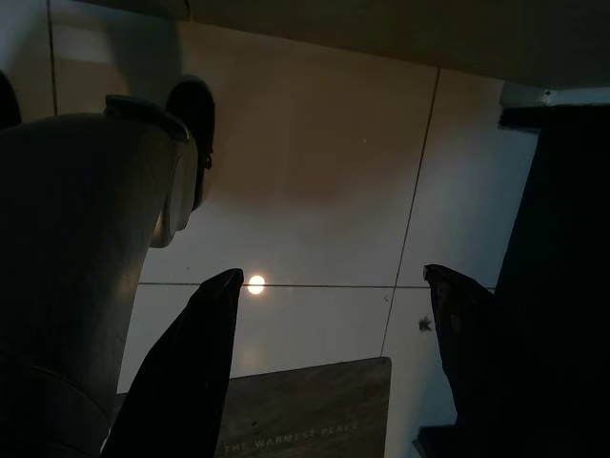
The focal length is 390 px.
Question: Quick one: how much further out is the point at (x=37, y=18) than the point at (x=109, y=376), in centimetres?
Answer: 35.9 cm

Question: Which would the camera see as farther away: the point at (x=30, y=44) or the point at (x=516, y=260)?
Answer: The point at (x=516, y=260)

Question: Using depth, how far is the point at (x=516, y=260) from the point at (x=75, y=93), in centimetres?
Answer: 74.7 cm

